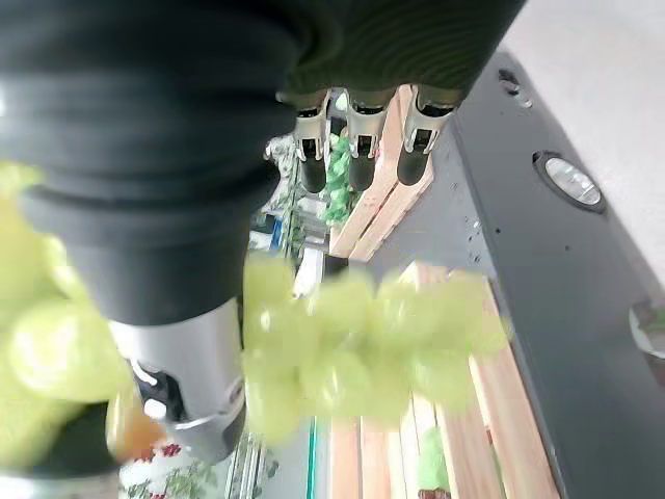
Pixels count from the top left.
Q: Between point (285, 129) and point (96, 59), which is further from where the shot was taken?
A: point (285, 129)
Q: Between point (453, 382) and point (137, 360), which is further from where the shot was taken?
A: point (453, 382)
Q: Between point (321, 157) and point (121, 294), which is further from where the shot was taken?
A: point (321, 157)
